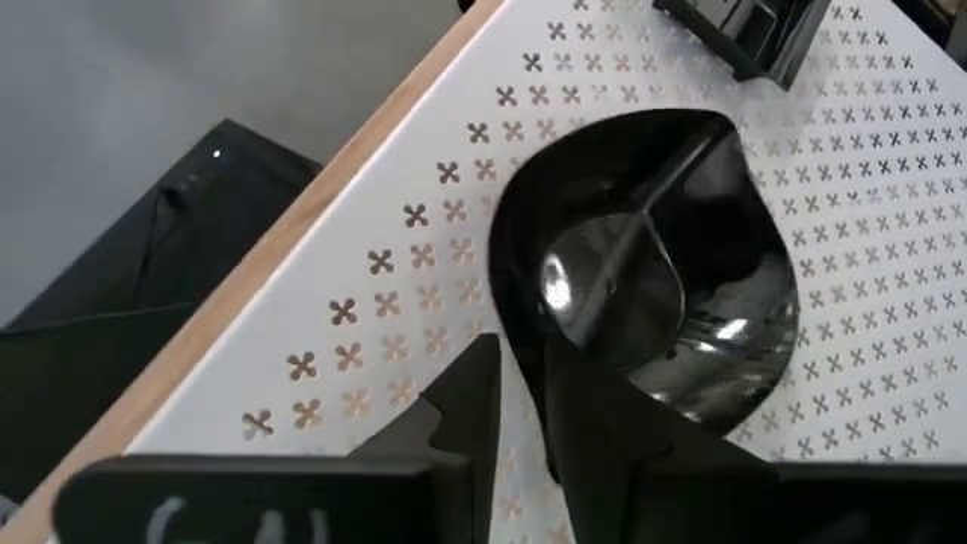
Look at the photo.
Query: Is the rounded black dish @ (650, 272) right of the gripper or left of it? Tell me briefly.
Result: Right, I think.
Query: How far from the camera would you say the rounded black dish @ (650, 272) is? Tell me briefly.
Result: Roughly 14.4 centimetres.
